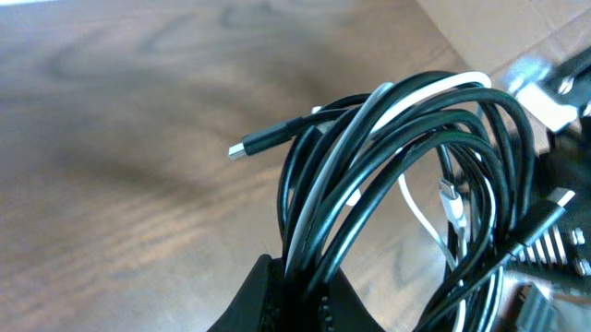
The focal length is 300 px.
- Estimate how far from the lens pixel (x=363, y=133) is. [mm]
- About 89 millimeters.
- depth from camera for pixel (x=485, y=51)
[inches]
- Around 28.3 inches.
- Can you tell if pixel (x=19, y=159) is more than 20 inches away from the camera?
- no
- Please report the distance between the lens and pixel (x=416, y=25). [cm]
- It's about 72.6 centimeters away.
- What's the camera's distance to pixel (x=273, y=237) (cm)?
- Somewhere near 37.2 centimeters.
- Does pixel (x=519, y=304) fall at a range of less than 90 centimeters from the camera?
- yes
